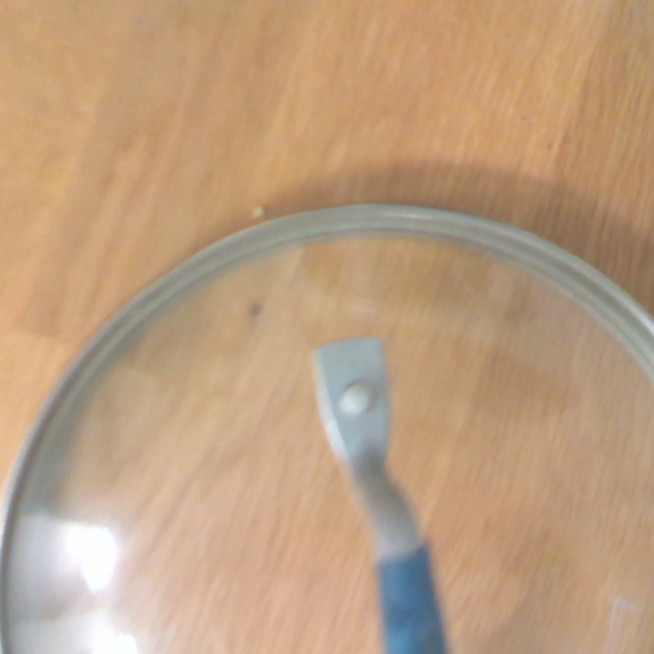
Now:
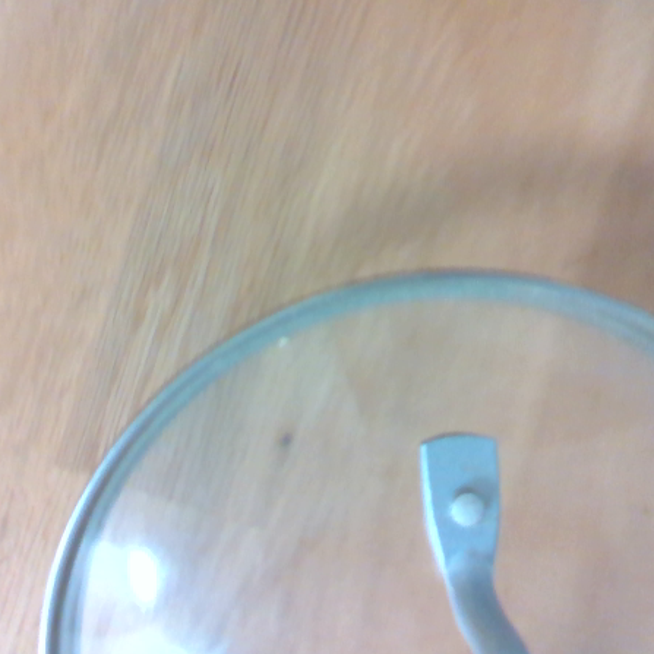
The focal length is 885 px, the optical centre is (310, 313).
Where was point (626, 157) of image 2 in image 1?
[604, 45]
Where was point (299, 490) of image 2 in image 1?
[262, 364]
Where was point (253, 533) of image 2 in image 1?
[214, 404]
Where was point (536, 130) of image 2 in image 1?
[516, 14]
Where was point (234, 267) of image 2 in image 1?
[206, 136]
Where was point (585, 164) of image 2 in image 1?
[563, 50]
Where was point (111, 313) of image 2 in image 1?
[79, 177]
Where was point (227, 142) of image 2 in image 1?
[204, 8]
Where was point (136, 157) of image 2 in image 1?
[111, 18]
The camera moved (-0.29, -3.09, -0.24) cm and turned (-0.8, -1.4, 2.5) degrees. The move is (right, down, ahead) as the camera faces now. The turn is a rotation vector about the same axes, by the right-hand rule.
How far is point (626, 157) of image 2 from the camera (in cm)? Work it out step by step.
Match in image 1: (604, 45)
Lens distortion: small
Corrected for the turn = (604, 45) rotated by (0.8, 1.4, -2.5) degrees = (617, 16)
Shift in y = 16 - 157 = -141 px
Pixels from centre = 16 - 313 = -297 px
Depth = (focal length * move down - pixels from centre * move ahead) / shift = (885 * (-3.09) - (-297) * (-0.24)) / (-141) = (-2734.65 - 71.28) / (-141) = -2805.93 / (-141) = 19.9 cm
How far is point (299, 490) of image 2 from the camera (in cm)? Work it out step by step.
Match in image 1: (262, 364)
Lens distortion: small
Corrected for the turn = (262, 364) rotated by (0.8, 1.4, -2.5) degrees = (286, 353)
Shift in y = 353 - 490 = -137 px
Pixels from centre = 353 - 313 = 40 px
Depth = (focal length * move down - pixels from centre * move ahead) / shift = (885 * (-3.09) - 40 * (-0.24)) / (-137) = (-2734.65 - (-9.6)) / (-137) = -2725.05 / (-137) = 19.9 cm
